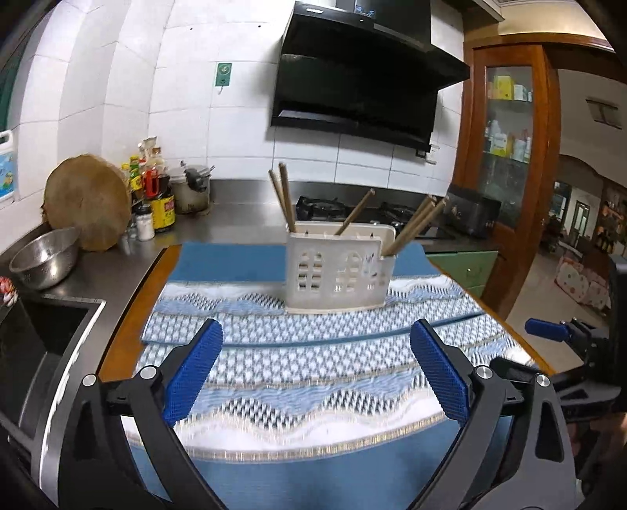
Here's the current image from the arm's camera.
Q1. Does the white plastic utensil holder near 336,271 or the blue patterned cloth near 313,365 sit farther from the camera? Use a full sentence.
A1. Comparing the blue patterned cloth near 313,365 and the white plastic utensil holder near 336,271, the more distant object is the white plastic utensil holder.

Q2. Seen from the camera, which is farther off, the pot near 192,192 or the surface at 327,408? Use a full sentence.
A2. Checking the pot near 192,192 against the surface at 327,408, the farther from the camera turns out to be the pot near 192,192.

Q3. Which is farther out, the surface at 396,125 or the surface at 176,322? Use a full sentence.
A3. Comparing how far the surface at 396,125 and the surface at 176,322 are from the camera, the farther is the surface at 396,125.

